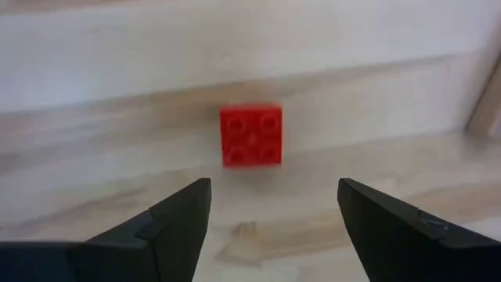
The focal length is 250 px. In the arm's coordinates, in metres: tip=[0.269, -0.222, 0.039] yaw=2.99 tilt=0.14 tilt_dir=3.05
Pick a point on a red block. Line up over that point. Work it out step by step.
Red block: at (250, 136)
Going straight down, the gripper lands at: (262, 157)
Offset right in the picture ≈ -0.007 m
Offset up in the picture ≈ 0.012 m
Picture right, in the arm's axes = (cos(yaw), sin(yaw)) = (cos(2.99), sin(2.99)) = (-0.989, 0.151)
Picture up, in the arm's axes = (-sin(yaw), cos(yaw)) = (-0.151, -0.989)
Move = offset right × picture right + offset up × picture up = -0.007 × (-0.989, 0.151) + 0.012 × (-0.151, -0.989) = (0.005, -0.013) m
New position = tip + move = (0.269, -0.222) + (0.005, -0.013) = (0.274, -0.235) m
Distance to move = √(0.005² + (-0.013)²) = 0.014 m
Lined up to begin with (within 0.02 m)? 0.014 < 0.02, so yes
